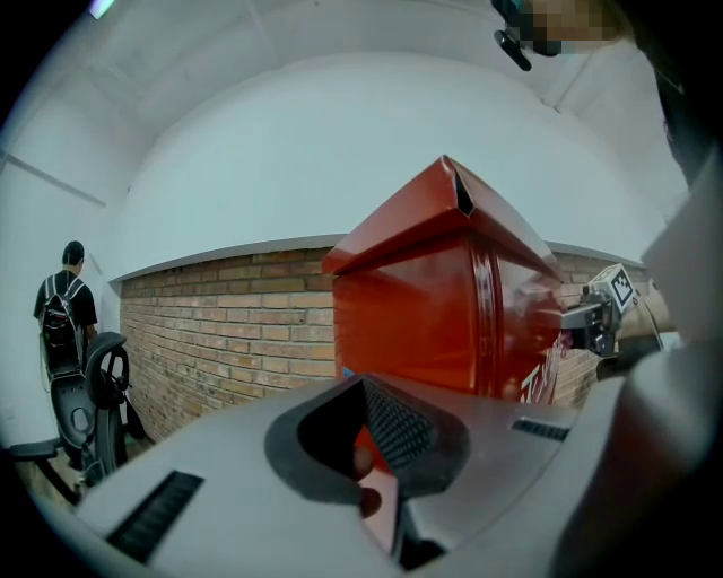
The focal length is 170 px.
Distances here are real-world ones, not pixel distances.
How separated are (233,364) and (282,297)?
1.202ft

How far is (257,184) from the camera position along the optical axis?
0.484 m

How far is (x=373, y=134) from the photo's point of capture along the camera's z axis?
0.473 metres

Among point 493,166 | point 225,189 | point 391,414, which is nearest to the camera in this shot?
point 391,414

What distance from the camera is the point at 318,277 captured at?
23.09 inches

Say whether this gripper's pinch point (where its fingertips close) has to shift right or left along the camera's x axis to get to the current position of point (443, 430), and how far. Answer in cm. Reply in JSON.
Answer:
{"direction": "right", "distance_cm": 2.2}

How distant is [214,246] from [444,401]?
71.2cm

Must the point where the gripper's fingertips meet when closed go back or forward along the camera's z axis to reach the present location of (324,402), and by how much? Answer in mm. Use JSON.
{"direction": "back", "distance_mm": 36}

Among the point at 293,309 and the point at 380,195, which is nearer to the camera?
the point at 380,195

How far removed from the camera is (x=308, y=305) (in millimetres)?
577

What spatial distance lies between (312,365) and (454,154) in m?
0.883

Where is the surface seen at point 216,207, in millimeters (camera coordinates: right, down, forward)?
(-547, -312, 492)

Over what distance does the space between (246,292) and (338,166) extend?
569mm

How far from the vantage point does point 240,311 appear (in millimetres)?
594

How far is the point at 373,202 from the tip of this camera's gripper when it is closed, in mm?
451

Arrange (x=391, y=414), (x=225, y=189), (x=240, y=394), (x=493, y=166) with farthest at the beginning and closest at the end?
1. (x=240, y=394)
2. (x=225, y=189)
3. (x=493, y=166)
4. (x=391, y=414)

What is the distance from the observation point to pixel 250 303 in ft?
1.949

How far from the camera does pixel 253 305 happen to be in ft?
1.941

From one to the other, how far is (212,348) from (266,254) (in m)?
0.483

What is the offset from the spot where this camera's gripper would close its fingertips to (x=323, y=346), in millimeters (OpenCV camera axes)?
(-135, 139, 447)

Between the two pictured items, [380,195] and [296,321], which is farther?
[296,321]

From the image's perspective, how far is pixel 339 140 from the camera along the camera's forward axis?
47.9cm

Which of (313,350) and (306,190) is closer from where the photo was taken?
(306,190)

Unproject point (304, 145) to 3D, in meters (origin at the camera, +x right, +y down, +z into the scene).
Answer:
(-0.204, -0.522, 0.488)

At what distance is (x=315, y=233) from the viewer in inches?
17.68

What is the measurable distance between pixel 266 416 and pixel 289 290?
576 millimetres

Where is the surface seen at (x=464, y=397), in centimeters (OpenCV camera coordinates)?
(5.2, 5.5, 6.9)
